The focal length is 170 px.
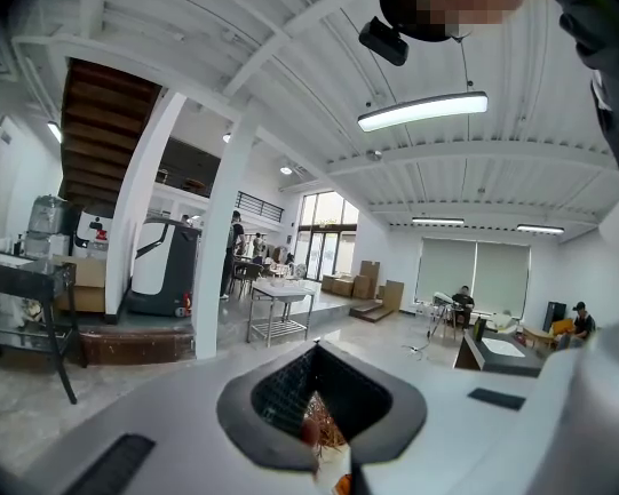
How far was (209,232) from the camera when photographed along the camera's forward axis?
1.487m

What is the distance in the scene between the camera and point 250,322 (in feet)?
6.495

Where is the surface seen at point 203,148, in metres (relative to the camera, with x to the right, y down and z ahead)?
(-4.041, -3.828, 5.559)

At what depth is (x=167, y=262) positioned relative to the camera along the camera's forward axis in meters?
1.531

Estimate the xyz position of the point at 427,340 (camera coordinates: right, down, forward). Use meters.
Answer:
(2.212, 1.724, 2.588)

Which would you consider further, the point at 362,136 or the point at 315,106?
the point at 362,136

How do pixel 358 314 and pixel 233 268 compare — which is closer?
pixel 233 268

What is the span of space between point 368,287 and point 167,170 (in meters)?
8.149

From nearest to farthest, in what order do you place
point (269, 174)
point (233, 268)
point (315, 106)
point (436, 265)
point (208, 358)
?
point (208, 358), point (315, 106), point (233, 268), point (436, 265), point (269, 174)

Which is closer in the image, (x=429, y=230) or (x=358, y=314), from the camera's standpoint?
(x=358, y=314)

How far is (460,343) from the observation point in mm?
2368

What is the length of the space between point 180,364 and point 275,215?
598.4 cm

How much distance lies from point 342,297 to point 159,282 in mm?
4259

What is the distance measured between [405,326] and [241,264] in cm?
376.5

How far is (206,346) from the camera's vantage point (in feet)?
4.716

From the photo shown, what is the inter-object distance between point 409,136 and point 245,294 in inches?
146.29

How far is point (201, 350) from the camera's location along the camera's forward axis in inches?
55.15

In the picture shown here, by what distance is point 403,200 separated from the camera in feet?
11.091

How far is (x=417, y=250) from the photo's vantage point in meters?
4.600

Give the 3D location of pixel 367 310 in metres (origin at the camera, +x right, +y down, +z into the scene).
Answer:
(1.458, 1.570, 4.011)

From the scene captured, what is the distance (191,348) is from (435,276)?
558.3cm

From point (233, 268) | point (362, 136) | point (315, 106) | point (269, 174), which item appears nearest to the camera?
point (315, 106)

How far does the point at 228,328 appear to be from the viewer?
1804mm
